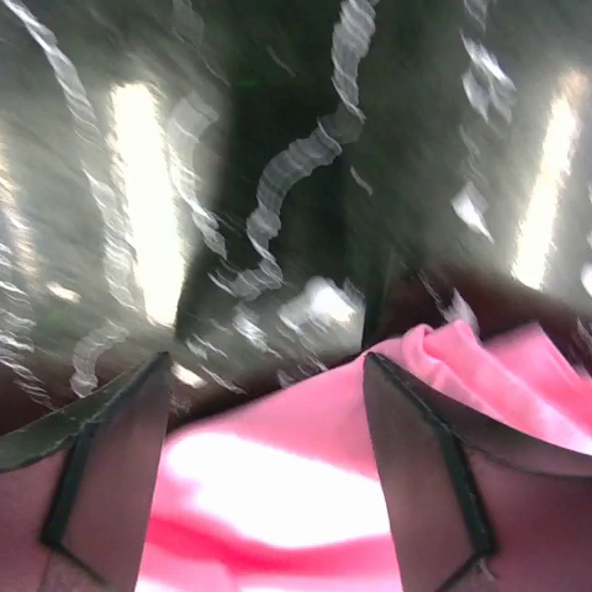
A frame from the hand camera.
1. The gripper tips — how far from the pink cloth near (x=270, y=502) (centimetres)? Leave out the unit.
5.6
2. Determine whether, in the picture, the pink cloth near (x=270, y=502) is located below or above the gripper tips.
below
